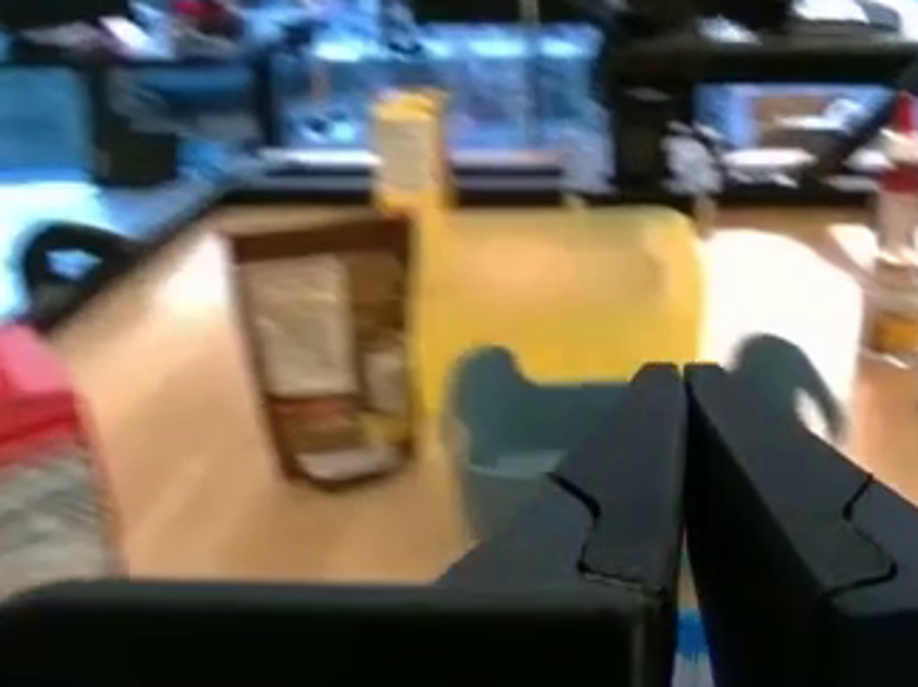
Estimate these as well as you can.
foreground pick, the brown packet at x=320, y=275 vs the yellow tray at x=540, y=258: The brown packet.
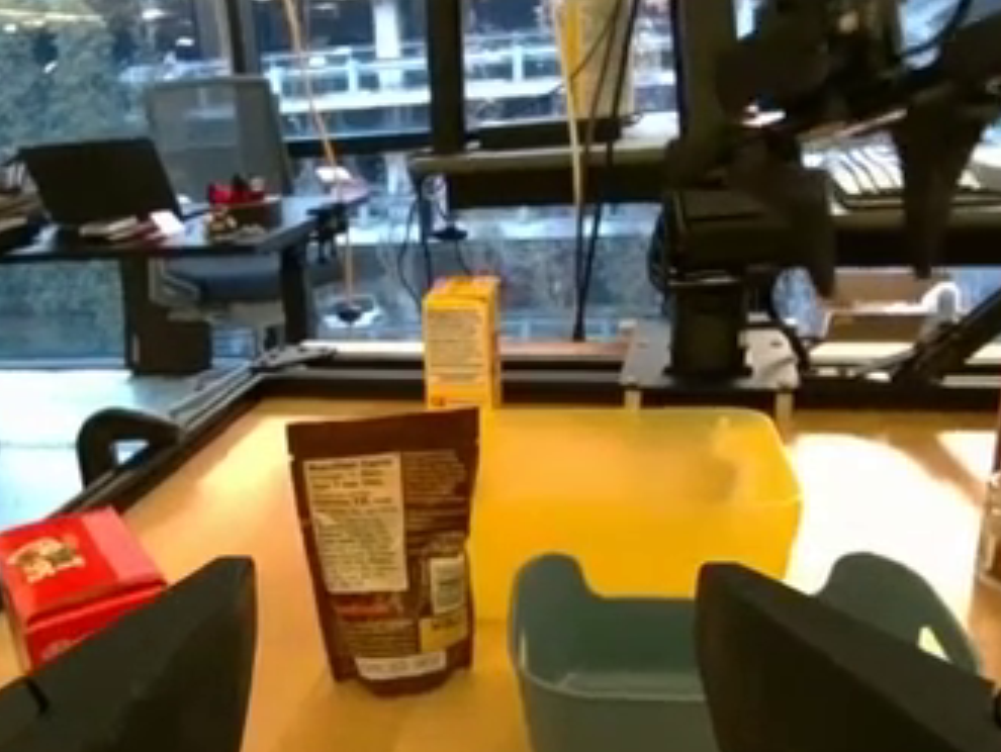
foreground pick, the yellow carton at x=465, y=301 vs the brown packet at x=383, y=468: The brown packet.
